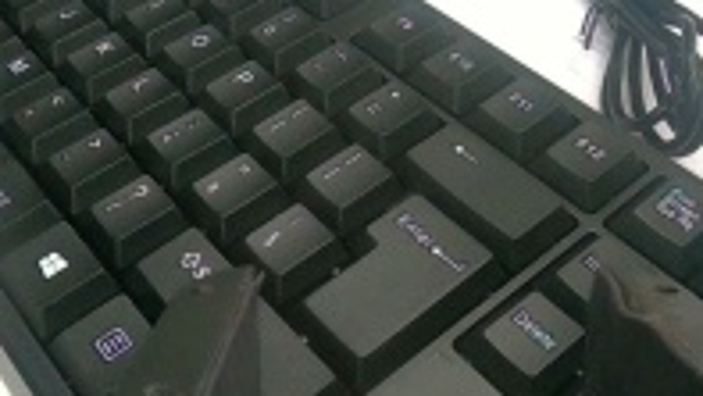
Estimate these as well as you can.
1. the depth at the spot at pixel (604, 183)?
Approximately 156 mm.
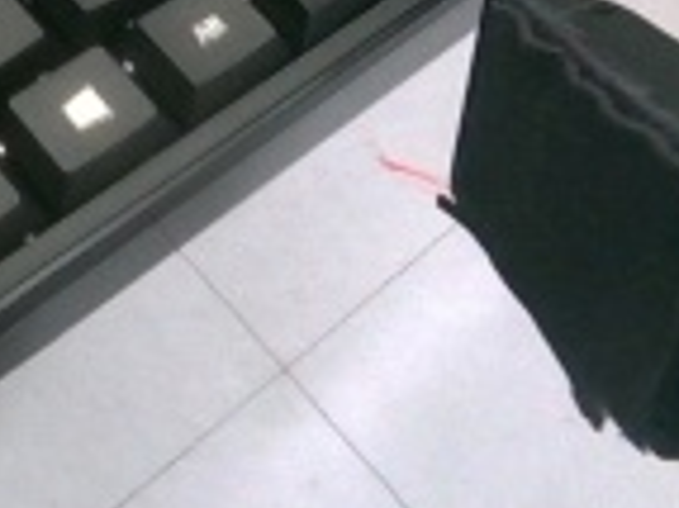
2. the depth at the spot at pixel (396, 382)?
Approximately 157 mm.
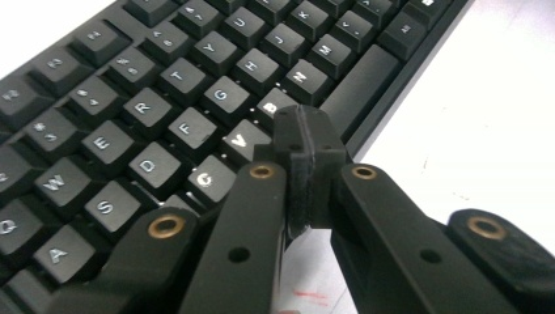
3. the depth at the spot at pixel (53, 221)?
Approximately 94 mm.
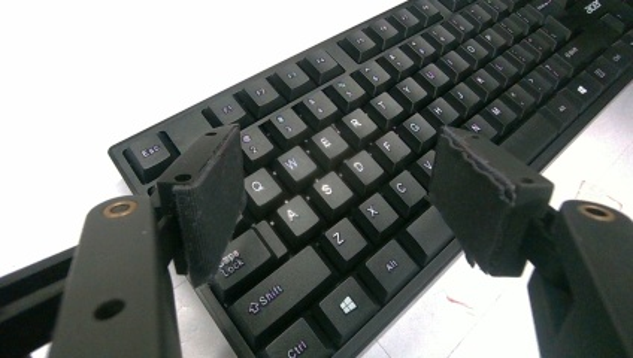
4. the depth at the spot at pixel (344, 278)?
Approximately 126 mm.
